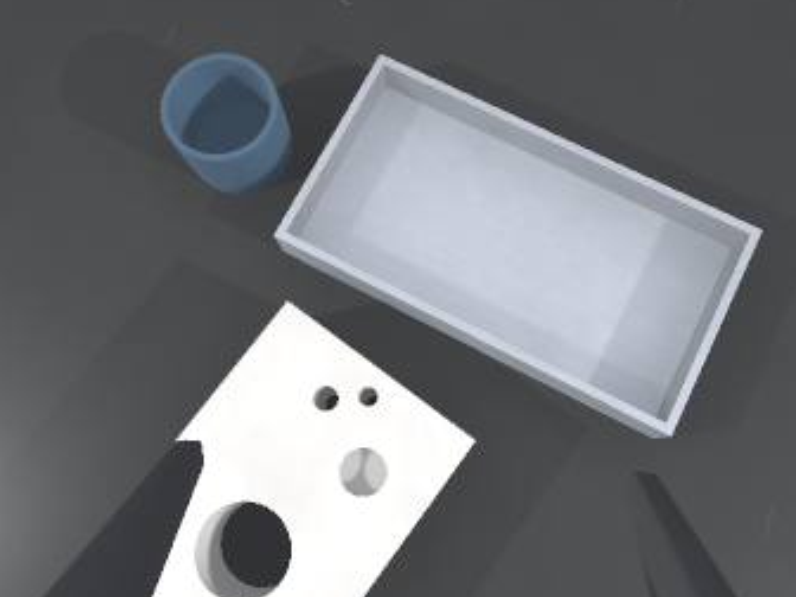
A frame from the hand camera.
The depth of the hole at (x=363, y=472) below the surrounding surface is 8mm.
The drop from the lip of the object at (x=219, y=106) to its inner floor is 41mm.
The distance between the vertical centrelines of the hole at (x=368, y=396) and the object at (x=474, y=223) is 113mm.
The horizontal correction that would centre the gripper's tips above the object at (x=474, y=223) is 128mm.
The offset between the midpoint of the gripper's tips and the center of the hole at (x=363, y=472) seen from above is 26mm.
